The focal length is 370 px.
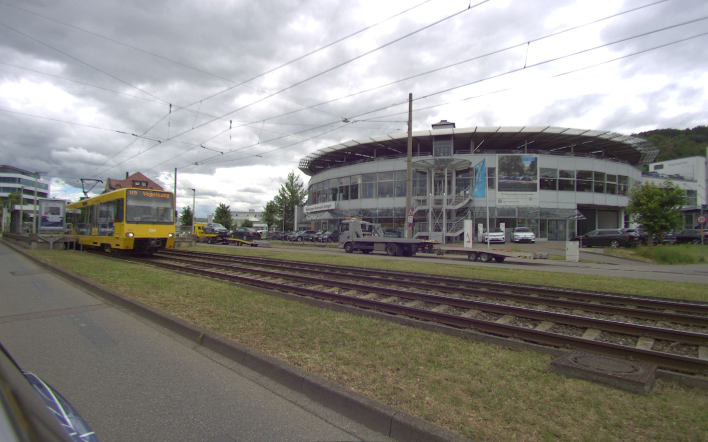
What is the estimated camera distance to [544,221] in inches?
1892

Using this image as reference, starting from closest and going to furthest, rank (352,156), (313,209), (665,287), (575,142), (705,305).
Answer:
(705,305) → (665,287) → (575,142) → (352,156) → (313,209)

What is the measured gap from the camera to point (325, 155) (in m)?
52.3

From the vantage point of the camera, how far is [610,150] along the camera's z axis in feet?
157

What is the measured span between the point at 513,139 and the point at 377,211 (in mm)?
17882

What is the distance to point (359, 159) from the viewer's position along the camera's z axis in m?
55.7

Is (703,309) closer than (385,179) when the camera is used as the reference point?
Yes

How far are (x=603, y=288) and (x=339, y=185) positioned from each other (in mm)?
42336

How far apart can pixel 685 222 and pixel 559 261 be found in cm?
942

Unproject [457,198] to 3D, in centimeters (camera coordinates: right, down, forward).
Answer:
(1171, -223, 3939)

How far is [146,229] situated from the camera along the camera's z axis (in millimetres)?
19058

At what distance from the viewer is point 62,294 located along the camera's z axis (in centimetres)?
880

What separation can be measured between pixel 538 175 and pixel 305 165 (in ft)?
115

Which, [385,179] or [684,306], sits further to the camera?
[385,179]

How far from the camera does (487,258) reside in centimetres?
2079

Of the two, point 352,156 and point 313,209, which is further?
point 313,209

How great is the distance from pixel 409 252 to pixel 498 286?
49.0 ft

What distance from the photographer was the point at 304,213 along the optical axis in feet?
230

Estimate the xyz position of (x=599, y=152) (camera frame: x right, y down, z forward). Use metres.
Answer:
(33.43, -8.67, 48.92)

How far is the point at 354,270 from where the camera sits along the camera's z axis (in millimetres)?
14838

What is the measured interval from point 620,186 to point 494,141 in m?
18.6

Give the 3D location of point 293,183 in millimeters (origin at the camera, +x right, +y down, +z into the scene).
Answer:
(-11747, -7487, 78379)

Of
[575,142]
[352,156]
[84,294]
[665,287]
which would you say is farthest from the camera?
[352,156]
